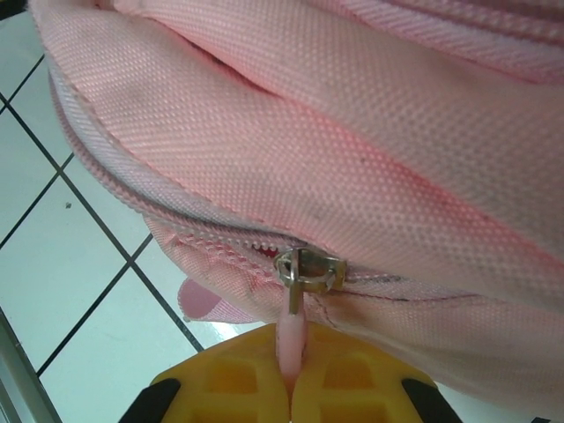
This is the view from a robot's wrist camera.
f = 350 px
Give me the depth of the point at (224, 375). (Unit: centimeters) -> Approximately 7.0 centimeters.
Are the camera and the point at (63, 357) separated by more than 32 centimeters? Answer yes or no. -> No.
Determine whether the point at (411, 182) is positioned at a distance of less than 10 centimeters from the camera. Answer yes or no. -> Yes.
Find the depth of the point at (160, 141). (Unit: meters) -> Approximately 0.068 meters.
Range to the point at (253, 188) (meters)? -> Approximately 0.068 meters.
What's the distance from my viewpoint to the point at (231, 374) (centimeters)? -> Approximately 7.1 centimeters.
